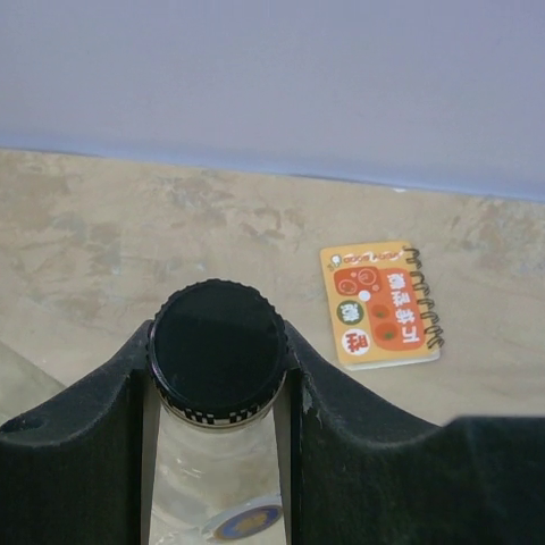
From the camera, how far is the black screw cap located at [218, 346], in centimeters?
roughly 10.2 cm
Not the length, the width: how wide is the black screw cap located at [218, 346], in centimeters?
roughly 2.9 cm
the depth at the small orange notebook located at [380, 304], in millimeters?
roughly 409 mm
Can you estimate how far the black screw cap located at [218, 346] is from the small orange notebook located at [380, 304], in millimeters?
roughly 334 mm
